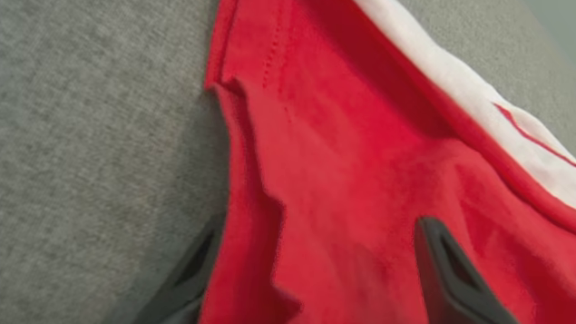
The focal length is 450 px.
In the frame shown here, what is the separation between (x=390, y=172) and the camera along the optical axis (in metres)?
0.137

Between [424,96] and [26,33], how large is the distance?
11.1 cm

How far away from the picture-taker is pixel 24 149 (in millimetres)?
87

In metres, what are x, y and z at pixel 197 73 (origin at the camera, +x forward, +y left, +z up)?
(0.116, 0.023, 0.022)

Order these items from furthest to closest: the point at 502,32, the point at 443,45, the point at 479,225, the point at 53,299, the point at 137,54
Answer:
the point at 502,32 → the point at 443,45 → the point at 479,225 → the point at 137,54 → the point at 53,299

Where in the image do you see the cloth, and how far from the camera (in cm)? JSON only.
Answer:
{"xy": [348, 165], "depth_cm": 13.1}

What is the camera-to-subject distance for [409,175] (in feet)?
0.446

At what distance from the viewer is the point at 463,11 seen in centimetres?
22.7

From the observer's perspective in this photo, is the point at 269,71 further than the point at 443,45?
No

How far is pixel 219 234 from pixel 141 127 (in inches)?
1.19

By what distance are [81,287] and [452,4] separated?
209mm

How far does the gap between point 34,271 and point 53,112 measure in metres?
0.032

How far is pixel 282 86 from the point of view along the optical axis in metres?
0.129

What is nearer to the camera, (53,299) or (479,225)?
(53,299)

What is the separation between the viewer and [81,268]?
8.6 cm

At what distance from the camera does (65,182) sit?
9.0 cm

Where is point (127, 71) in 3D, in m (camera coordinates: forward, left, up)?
(0.105, 0.036, 0.020)

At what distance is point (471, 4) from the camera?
0.240 metres
